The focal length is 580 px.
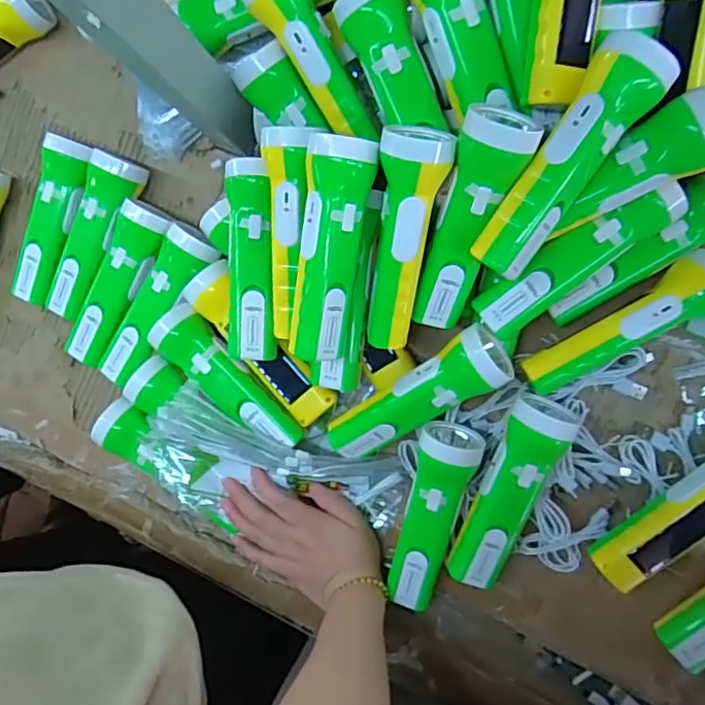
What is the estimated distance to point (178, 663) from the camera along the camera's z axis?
1.505 ft

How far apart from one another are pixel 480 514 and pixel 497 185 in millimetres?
266

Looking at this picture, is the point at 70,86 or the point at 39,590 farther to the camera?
the point at 70,86

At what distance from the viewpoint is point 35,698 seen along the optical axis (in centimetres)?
40.4

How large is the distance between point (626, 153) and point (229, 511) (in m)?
0.444

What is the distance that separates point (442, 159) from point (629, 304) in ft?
0.666

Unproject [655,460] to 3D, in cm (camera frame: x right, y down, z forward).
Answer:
(26.0, 9.3, 50.1)

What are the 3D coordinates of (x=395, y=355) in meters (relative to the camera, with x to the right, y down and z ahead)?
(0.039, 0.002, 0.525)

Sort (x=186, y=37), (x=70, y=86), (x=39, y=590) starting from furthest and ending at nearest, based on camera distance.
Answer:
(x=70, y=86)
(x=39, y=590)
(x=186, y=37)

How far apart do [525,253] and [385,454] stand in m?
0.237

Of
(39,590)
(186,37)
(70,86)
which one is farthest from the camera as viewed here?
(70,86)

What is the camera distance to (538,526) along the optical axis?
19.87 inches

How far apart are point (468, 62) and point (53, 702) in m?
0.540

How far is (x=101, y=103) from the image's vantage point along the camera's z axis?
608 mm

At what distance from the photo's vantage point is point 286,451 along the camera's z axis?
53.2 centimetres

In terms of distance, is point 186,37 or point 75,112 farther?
point 75,112

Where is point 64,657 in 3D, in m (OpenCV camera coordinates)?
(-0.218, 0.230, 0.440)

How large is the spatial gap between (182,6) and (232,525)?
0.463 metres

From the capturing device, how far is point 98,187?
57.2 cm

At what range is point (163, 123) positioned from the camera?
1.880ft

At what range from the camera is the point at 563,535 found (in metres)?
0.497

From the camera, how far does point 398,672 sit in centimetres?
54.6

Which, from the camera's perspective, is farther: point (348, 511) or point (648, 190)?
point (348, 511)
